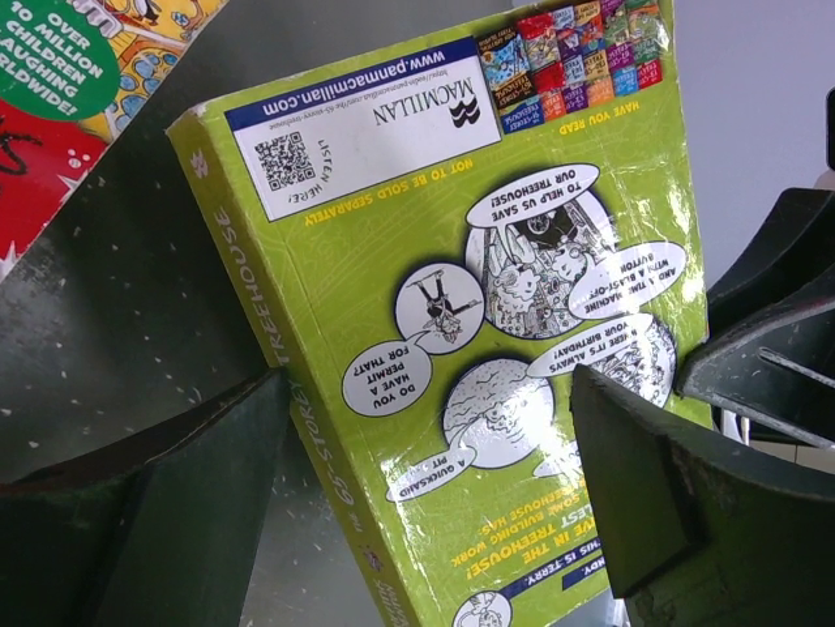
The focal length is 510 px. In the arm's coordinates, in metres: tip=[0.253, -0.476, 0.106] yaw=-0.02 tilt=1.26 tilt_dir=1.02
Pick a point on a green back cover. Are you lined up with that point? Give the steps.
Green back cover: at (522, 301)
Where the gripper would land if it went straight down: (421, 379)
Gap right in the image ≈ 0.019 m
Gap up in the image ≈ 0.023 m
Image right, in the arm's axes = (cos(yaw), sin(yaw)) = (cos(-0.02), sin(-0.02)) = (1.000, -0.020)
Image up, in the arm's axes = (-sin(yaw), cos(yaw)) = (0.020, 1.000)
Move = gap right * image right + gap up * image up = 0.019 * (1.000, -0.020) + 0.023 * (0.020, 1.000) = (0.019, 0.023) m
Goal = tip + move = (0.253, -0.476) + (0.019, 0.023) = (0.272, -0.453) m
Length of the move = sqrt(0.019^2 + 0.023^2) = 0.030 m
Lined up (within 0.02 m)? 0.030 >= 0.02, so no
